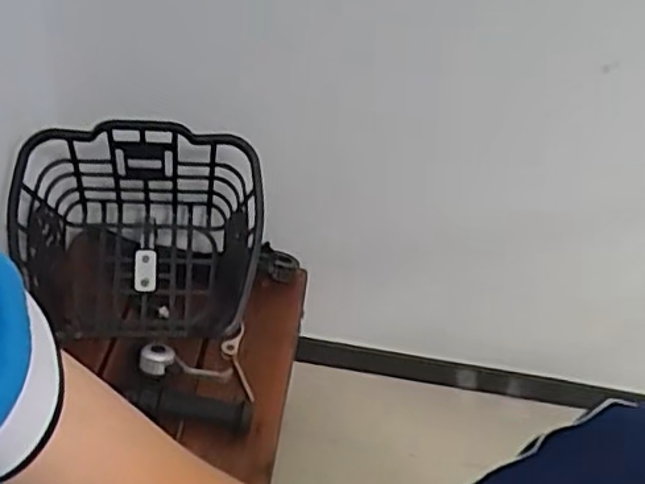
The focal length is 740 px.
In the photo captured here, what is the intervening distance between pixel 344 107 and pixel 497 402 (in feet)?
1.970

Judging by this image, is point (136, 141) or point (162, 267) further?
point (162, 267)

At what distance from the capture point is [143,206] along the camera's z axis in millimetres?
863

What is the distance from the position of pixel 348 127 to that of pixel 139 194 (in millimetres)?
314

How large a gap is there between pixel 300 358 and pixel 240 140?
1.345 feet

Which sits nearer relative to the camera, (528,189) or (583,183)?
(528,189)

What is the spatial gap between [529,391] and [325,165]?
51.1cm

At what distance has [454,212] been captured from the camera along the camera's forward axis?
74.1 centimetres

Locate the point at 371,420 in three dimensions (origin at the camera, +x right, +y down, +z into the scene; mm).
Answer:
(67, 245, 1027)

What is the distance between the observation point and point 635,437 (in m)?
0.441

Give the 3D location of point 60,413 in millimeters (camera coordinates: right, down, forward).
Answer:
(-109, 71, 307)

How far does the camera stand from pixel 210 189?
83.7 cm

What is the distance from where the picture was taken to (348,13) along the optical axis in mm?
442

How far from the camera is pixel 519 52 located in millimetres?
442

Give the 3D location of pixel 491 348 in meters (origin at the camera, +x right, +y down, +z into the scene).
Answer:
(0.228, 0.145, 1.012)

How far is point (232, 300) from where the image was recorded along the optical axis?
0.868 metres

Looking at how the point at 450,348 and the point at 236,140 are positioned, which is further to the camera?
the point at 450,348

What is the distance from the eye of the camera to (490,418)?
1032 millimetres

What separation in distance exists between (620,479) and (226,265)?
0.537 meters

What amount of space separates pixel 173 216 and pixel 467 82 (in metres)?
0.472

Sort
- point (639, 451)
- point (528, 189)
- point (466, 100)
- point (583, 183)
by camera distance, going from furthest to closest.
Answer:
point (583, 183), point (528, 189), point (466, 100), point (639, 451)

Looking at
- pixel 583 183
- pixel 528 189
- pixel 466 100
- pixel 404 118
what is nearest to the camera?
pixel 466 100

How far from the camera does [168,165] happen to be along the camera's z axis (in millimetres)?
790
